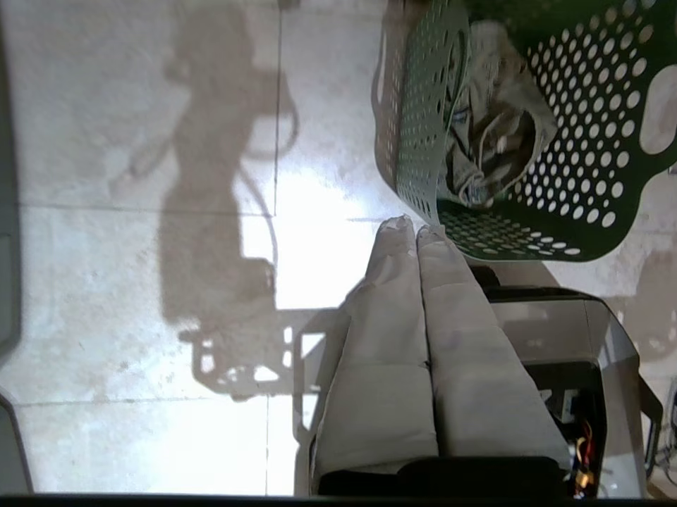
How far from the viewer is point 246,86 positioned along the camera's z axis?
2.529ft

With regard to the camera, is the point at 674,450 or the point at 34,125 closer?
the point at 34,125

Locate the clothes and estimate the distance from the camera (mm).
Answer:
[493,133], 747 mm

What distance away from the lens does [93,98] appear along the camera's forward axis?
0.743 m

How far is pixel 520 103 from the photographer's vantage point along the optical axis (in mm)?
736

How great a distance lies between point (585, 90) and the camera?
64.8 centimetres

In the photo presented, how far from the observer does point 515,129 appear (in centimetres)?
72.9

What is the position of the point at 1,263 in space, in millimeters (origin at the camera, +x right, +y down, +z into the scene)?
(-497, 16, 709)

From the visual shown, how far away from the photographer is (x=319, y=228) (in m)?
0.830

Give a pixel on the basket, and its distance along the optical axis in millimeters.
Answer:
(598, 127), 621 millimeters

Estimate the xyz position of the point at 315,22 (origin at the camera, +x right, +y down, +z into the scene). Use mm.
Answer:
(-37, -383, 764)

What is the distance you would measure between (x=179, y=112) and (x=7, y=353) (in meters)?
0.479

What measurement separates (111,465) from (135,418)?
0.103m

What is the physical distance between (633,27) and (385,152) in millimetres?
407

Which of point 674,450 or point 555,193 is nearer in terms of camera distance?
point 555,193

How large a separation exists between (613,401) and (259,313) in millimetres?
610

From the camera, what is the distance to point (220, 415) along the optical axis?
0.875 metres

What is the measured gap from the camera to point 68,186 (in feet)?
2.504
